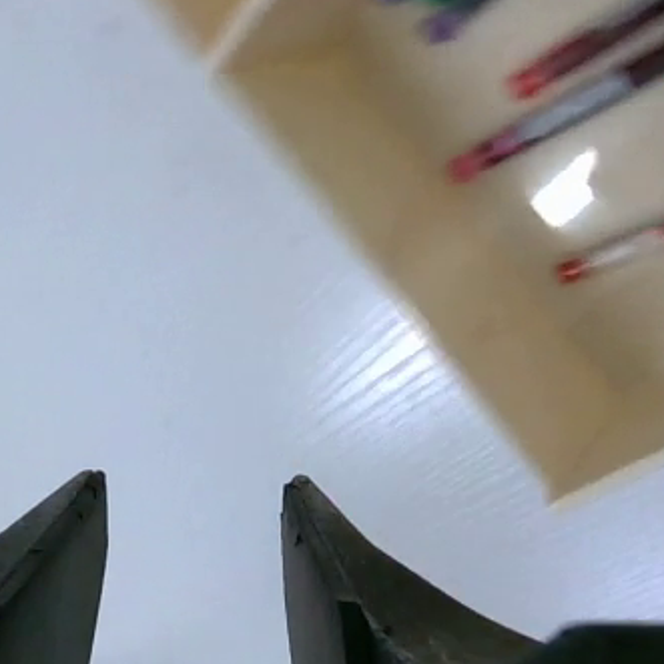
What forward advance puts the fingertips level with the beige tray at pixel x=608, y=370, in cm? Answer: 9.3
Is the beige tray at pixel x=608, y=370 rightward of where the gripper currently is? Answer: Yes
